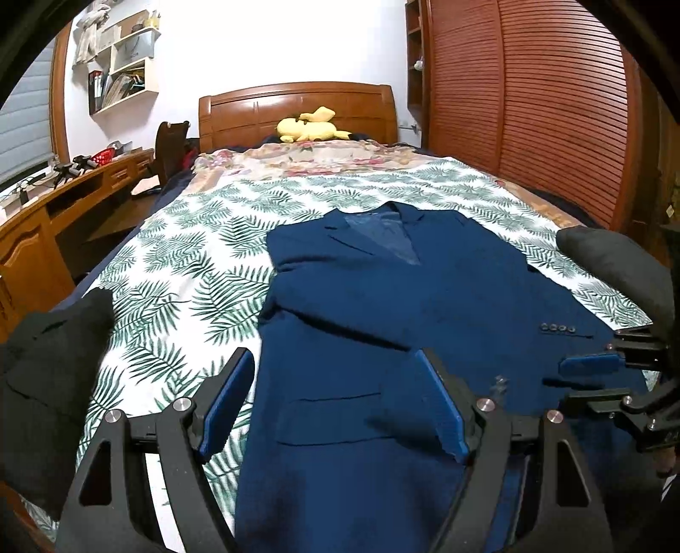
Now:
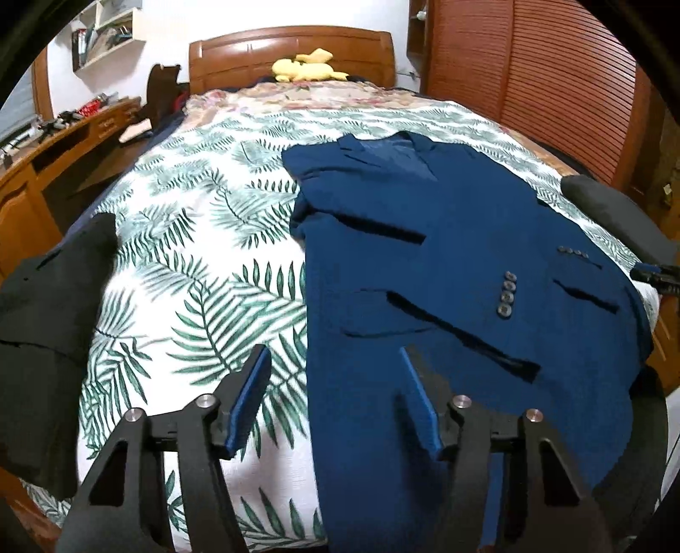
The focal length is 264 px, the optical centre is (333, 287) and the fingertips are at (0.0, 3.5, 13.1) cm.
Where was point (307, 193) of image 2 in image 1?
[275, 289]
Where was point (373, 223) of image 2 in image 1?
[336, 326]
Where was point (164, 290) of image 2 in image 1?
[147, 375]
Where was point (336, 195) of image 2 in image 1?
[303, 293]
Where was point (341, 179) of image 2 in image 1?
[313, 272]
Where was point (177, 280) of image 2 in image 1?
[158, 367]
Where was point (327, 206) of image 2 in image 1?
[292, 305]
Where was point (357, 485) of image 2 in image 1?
out of view
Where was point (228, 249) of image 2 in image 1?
[202, 343]
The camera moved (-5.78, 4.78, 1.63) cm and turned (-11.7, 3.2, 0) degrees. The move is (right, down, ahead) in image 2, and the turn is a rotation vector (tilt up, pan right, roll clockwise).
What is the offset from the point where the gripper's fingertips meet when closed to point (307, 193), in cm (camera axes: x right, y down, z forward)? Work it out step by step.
In image 1: (275, 289)
Lens distortion: small
Corrected for the turn = (275, 289) rotated by (11.7, -3.2, 0) degrees = (258, 234)
Shift in x = 258 - 307 = -49 px
Pixels from centre = 258 - 333 = -75 px
Depth = (focal length * move right - pixels from centre * move ahead) / shift = (264 * (-5.78) - (-75) * 1.63) / (-49) = (-1525.92 - (-122.25)) / (-49) = -1403.67 / (-49) = 28.6 cm
Right of the camera ≈ -3.1 cm
Down from the camera ≈ -10.7 cm
Offset = (right, down, depth) - fingertips = (-3.1, -10.7, 28.6) - (0.0, 3.5, 13.1) = (-3.1, -14.2, 15.5) cm
Between the fingers? no
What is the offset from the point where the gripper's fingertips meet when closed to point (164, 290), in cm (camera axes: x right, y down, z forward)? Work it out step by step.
In image 1: (147, 375)
Lens distortion: too large to triangulate
Depth ≈ 20.9 cm
Right of the camera ≈ -15.8 cm
Down from the camera ≈ 0.2 cm
Offset = (right, down, depth) - fingertips = (-15.8, 0.2, 20.9) - (0.0, 3.5, 13.1) = (-15.8, -3.3, 7.8) cm
Between the fingers? no
